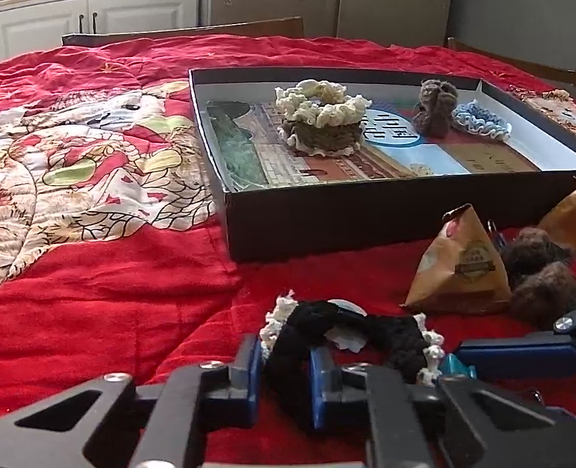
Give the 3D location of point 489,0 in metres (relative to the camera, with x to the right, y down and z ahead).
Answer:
(0.741, -0.863, 1.325)

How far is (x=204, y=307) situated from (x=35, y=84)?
0.429 metres

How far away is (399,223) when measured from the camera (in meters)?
0.231

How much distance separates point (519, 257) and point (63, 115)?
1.282 ft

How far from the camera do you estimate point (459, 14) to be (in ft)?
4.885

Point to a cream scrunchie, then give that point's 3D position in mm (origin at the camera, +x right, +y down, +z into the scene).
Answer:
(322,112), at (24, -85, 298)

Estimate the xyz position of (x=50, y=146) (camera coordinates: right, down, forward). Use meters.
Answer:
(-0.190, -0.071, 0.310)

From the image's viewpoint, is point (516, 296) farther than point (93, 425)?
Yes

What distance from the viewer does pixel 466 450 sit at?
2.70 inches

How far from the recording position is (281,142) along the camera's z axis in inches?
12.66

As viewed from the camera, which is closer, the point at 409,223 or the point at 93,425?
the point at 93,425

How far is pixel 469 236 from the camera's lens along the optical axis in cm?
18.5

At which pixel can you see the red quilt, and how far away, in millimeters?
(54, 279), 194 millimeters

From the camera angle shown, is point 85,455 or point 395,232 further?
point 395,232

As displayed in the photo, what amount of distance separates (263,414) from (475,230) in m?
0.121

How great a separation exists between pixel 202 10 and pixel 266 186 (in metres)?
1.628

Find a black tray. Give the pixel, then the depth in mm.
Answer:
(348, 220), 219 mm

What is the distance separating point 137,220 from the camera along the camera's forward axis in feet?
0.763

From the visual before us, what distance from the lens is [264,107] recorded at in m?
0.375

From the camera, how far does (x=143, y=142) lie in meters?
0.322

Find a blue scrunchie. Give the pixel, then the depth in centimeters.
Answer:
(483, 120), 36.5 centimeters
